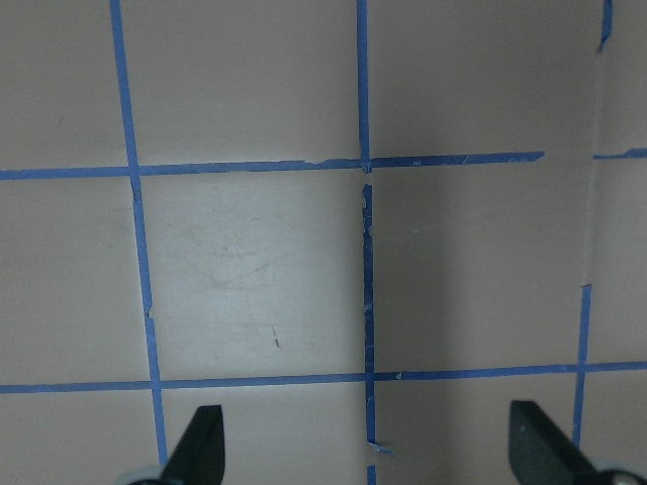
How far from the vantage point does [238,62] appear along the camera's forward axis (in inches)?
18.27

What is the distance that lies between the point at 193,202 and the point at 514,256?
1.135 feet

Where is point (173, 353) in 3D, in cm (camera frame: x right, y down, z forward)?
(-17.0, 12.1, 52.0)

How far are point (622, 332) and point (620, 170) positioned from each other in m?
0.18

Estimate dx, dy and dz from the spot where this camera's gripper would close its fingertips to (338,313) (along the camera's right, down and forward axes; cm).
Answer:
(0.1, 1.9, 35.5)

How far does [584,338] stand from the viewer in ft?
1.72

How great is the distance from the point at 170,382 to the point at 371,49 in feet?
1.37

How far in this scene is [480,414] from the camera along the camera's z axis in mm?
541

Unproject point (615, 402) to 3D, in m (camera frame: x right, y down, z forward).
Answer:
(0.335, 0.184, 0.541)

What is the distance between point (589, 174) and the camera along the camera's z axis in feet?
1.61

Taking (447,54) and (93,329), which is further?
(93,329)

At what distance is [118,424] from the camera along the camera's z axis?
1.755 ft

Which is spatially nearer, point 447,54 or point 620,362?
point 447,54

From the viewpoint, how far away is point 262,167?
0.48 meters

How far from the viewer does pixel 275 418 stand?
0.54 m

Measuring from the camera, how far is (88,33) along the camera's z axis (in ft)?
1.50

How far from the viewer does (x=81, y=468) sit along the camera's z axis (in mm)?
544

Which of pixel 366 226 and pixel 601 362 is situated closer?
pixel 366 226

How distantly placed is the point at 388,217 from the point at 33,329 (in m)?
0.41

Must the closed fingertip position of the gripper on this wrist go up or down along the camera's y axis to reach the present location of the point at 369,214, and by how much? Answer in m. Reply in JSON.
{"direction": "up", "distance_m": 0.089}

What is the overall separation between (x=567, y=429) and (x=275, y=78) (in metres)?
0.51

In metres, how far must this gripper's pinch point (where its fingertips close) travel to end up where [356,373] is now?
0.38

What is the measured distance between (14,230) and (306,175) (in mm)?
313

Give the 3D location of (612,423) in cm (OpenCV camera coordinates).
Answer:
(33.4, 21.0, 54.6)

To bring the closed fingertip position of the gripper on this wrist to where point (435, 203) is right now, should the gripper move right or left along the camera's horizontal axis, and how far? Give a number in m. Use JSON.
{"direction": "right", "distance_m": 0.102}
